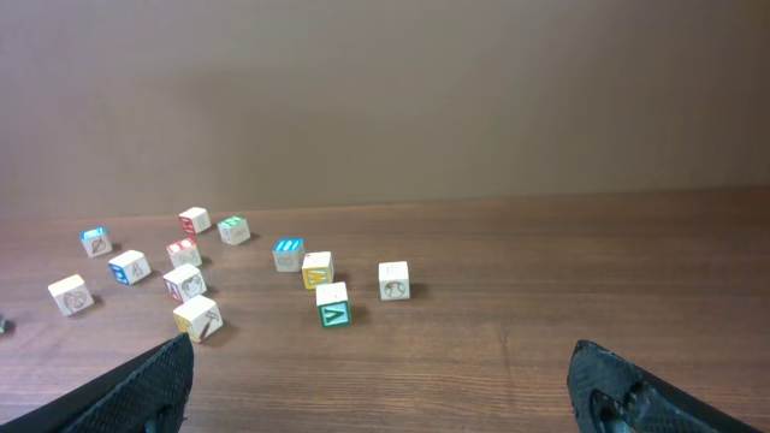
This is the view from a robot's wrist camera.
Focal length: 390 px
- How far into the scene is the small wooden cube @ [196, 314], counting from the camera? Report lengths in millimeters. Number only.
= 368
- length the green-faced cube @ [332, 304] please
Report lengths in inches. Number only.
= 1.6
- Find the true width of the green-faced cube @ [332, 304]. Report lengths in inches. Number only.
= 1.1
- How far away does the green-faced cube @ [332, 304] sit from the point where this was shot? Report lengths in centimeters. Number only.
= 36.9
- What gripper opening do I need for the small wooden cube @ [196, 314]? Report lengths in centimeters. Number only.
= 3.9
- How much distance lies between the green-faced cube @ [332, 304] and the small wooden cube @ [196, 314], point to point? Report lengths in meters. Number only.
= 0.129
